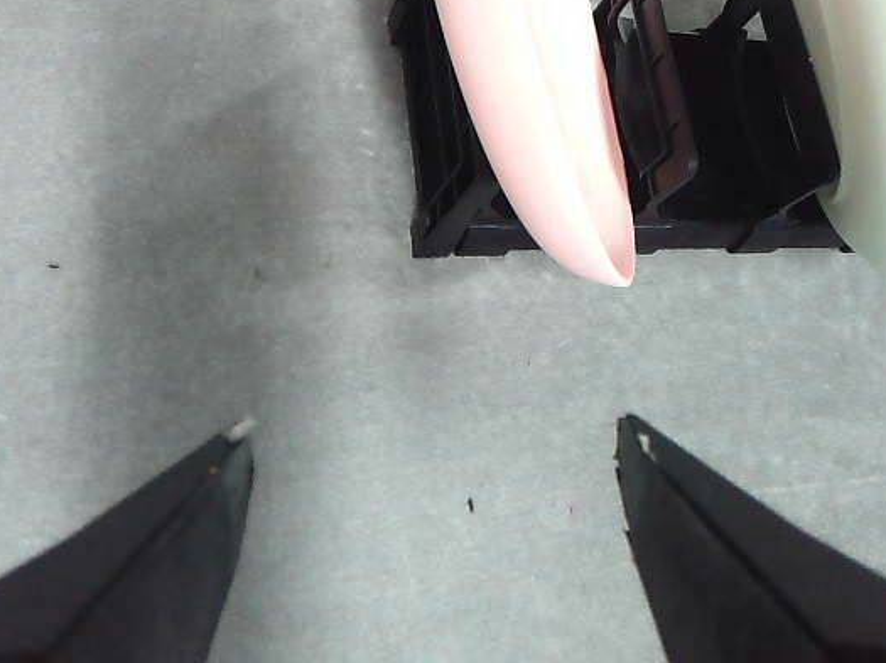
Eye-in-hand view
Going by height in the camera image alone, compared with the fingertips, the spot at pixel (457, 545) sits lower.
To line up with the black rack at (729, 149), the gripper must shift right.
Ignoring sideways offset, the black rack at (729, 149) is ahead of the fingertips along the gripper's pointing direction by 26.5 cm.
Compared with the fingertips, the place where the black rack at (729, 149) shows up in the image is higher.
